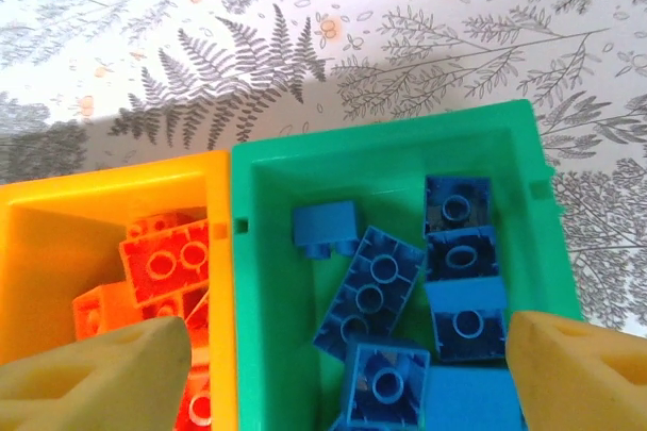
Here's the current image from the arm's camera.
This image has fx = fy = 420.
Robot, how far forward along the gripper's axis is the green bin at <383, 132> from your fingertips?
8.3 centimetres
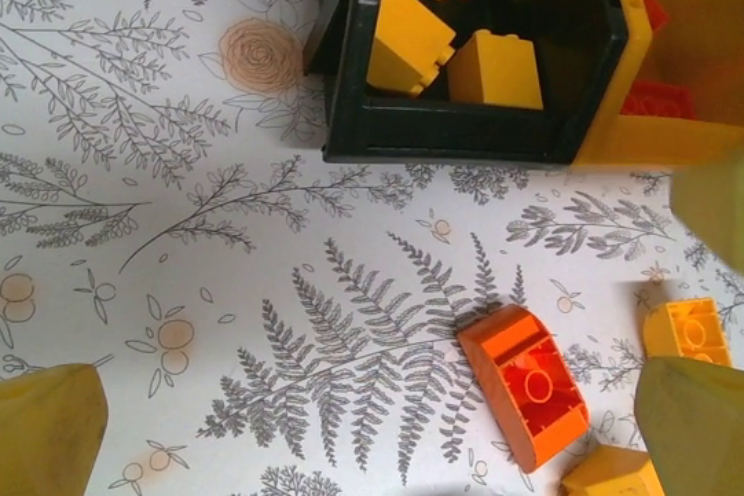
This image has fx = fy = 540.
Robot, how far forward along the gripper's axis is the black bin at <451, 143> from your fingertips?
14.5 centimetres
